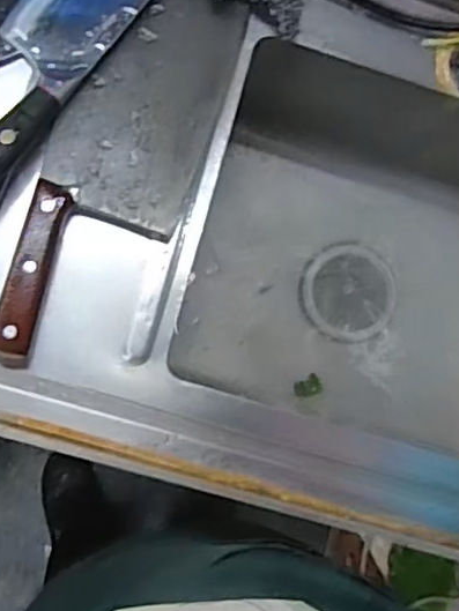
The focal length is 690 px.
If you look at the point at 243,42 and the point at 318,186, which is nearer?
the point at 243,42

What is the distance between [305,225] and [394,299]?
0.135 meters

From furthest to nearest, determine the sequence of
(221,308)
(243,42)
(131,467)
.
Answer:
1. (221,308)
2. (243,42)
3. (131,467)

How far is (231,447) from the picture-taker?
56.5cm

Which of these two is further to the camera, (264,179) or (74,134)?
(264,179)

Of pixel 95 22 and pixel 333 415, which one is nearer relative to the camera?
pixel 95 22

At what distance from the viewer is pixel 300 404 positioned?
0.785 meters

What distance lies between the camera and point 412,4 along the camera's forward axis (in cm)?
63.1

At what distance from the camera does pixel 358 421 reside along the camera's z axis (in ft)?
2.606

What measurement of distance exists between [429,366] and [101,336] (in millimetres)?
423

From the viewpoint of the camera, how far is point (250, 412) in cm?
57.6

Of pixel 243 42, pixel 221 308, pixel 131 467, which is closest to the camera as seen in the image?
pixel 131 467

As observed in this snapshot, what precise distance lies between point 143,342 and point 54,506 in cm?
81.6

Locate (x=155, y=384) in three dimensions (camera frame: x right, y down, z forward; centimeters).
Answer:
(-6.0, 6.4, 56.1)

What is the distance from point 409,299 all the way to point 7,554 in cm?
91.3

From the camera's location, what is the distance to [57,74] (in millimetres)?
535

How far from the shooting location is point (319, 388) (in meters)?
0.772

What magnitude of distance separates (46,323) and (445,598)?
2.369ft

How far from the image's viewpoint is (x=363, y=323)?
0.814m

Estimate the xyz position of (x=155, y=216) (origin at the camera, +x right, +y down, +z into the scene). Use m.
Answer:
(-0.060, -0.072, 0.561)

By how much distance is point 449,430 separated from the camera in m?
0.804

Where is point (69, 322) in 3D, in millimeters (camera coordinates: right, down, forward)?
(-131, 14, 563)
